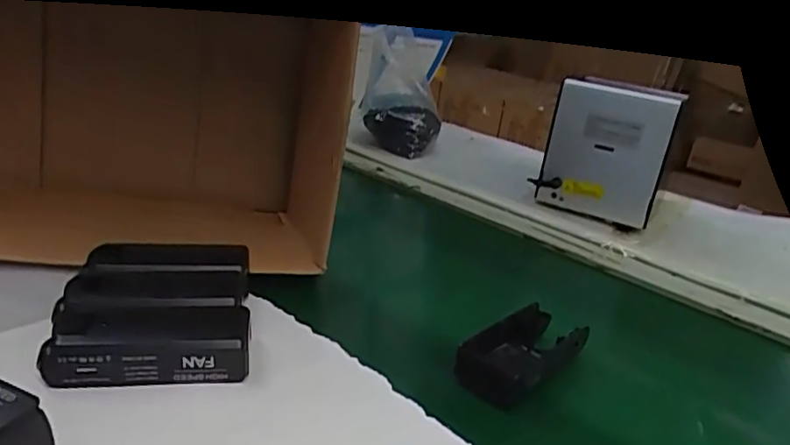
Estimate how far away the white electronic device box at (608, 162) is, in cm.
62.5
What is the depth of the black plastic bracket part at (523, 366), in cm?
41.3
